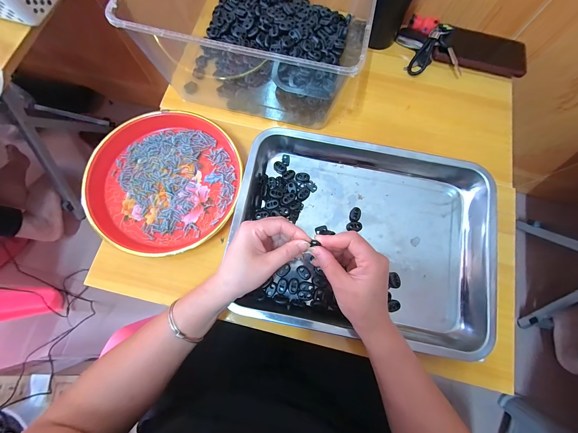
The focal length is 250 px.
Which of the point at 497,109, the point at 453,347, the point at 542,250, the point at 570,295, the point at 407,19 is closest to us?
the point at 453,347

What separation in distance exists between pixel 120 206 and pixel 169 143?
4.81 inches

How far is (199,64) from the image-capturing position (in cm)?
45.6

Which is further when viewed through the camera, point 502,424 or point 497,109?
point 502,424

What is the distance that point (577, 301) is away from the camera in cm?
73.9

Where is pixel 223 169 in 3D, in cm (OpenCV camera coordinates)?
(-10.3, -7.5, 38.7)

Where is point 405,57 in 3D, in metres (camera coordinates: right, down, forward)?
(0.231, -0.314, 0.486)

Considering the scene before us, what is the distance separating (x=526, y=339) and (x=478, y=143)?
2.937 feet

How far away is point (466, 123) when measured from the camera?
0.429 m

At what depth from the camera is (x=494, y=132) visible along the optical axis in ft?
1.362

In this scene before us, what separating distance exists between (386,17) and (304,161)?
30.9 centimetres

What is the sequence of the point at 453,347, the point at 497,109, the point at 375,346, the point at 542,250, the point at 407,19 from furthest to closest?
the point at 542,250 > the point at 407,19 > the point at 497,109 > the point at 453,347 > the point at 375,346

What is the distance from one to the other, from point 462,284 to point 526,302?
849mm

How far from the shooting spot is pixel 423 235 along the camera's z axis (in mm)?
372

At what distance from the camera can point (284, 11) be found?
1.491ft

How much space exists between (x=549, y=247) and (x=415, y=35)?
2.934ft

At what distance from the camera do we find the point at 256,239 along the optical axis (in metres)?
0.265

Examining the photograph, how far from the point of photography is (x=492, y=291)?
1.055ft

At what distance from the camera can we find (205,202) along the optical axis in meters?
0.373

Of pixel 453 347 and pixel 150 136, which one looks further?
pixel 150 136

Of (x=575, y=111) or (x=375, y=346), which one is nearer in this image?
(x=375, y=346)

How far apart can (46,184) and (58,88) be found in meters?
0.450

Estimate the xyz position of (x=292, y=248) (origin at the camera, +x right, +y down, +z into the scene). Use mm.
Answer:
(4, 36, 274)
